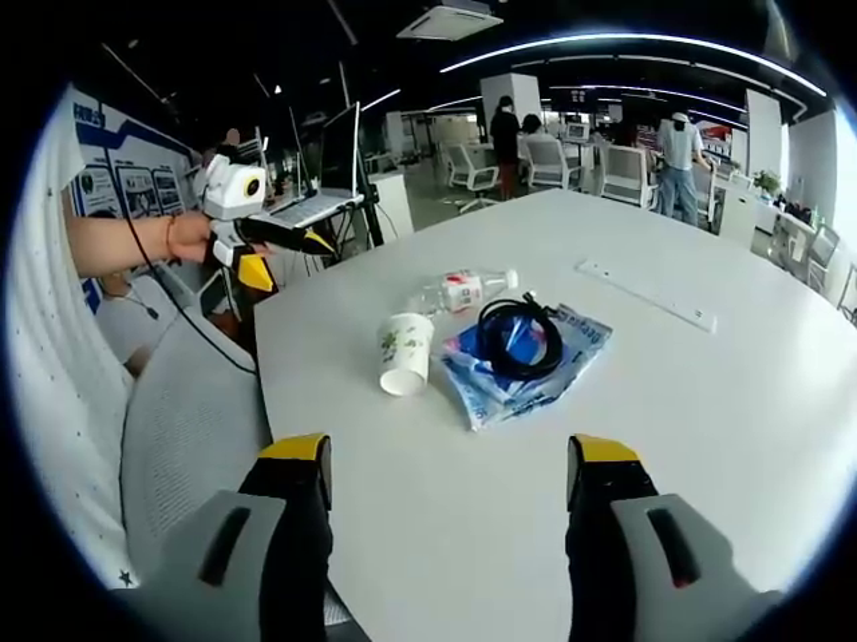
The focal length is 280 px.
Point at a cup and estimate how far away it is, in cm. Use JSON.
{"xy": [406, 333], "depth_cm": 32.2}
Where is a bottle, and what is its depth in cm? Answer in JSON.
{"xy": [459, 290], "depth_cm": 41.2}
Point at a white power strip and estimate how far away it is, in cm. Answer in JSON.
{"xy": [632, 284], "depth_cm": 43.6}
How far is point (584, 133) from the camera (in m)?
2.75
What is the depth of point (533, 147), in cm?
251.7
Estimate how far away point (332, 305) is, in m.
0.52
